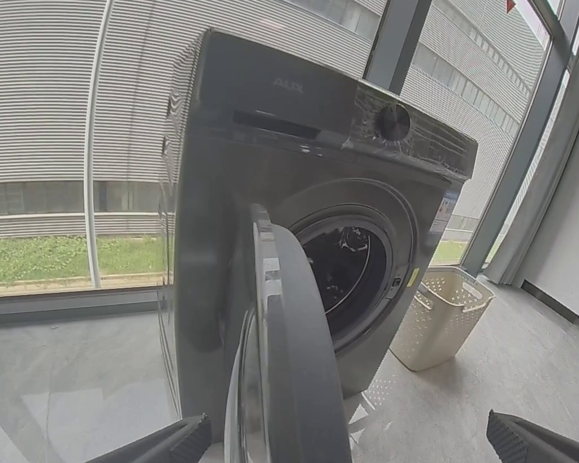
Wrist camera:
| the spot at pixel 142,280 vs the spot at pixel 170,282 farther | The spot at pixel 142,280 |
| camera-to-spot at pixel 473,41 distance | 112.0 centimetres |
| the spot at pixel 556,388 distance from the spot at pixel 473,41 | 178.3 centimetres |
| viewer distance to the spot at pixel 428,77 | 110.4 centimetres |
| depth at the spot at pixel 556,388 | 94.9 centimetres |
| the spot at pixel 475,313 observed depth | 96.1 centimetres |
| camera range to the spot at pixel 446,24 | 101.9 centimetres |
